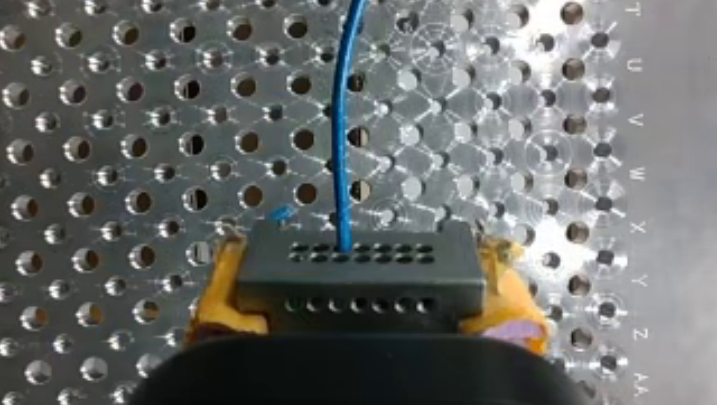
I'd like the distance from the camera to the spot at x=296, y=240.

The spot at x=296, y=240 sits about 5.1 in away.

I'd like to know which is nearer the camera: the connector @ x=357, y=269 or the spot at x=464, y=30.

The closer one is the connector @ x=357, y=269.

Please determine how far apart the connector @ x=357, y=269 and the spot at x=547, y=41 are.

Close to 6.6 in.

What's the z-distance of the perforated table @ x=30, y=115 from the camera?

Close to 9.6 in.

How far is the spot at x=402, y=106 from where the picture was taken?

That's 9.8 in.

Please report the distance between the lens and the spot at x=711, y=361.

About 10.5 in from the camera.

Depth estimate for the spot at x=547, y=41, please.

Estimated at 10.0 in.

